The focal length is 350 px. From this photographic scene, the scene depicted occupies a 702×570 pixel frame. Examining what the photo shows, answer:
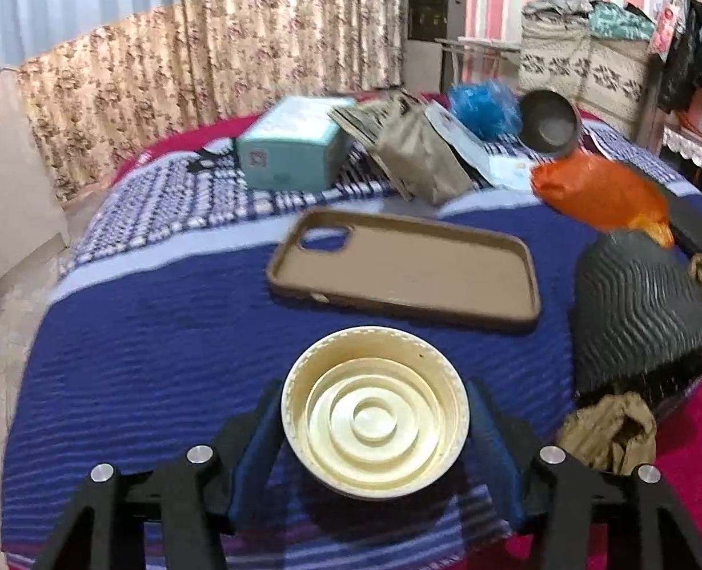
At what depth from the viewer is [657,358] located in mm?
92

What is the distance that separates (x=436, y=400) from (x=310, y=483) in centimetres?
5.8

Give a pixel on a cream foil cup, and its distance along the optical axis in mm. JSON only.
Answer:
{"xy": [374, 413], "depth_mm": 107}

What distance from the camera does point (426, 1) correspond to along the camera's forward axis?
79.31 inches

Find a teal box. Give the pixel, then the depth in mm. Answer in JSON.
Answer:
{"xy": [289, 150], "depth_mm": 241}

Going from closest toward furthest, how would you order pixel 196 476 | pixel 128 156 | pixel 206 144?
pixel 196 476 < pixel 206 144 < pixel 128 156

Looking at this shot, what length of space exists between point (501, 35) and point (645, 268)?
285.2cm

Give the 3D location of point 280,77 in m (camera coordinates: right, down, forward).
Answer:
(-0.515, -1.450, 2.135)

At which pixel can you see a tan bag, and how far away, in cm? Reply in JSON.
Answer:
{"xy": [420, 156], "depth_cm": 22.4}

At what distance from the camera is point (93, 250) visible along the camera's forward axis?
0.220 metres

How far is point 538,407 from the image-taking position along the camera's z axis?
130 mm

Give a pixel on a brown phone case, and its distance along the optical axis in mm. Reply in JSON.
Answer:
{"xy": [402, 267], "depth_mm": 199}

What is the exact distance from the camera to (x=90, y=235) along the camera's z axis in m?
0.237

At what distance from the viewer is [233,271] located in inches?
7.85

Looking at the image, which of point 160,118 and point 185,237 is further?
point 160,118

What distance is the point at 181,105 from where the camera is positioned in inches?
70.42

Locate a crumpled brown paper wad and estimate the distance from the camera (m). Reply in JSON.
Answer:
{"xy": [608, 433], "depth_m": 0.085}

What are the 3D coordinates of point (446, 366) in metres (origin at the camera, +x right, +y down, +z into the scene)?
(0.030, 0.026, 0.108)

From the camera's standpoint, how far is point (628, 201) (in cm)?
21.5

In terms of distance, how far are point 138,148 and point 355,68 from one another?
170.8 centimetres

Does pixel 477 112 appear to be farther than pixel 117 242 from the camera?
Yes

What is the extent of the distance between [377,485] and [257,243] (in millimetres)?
165
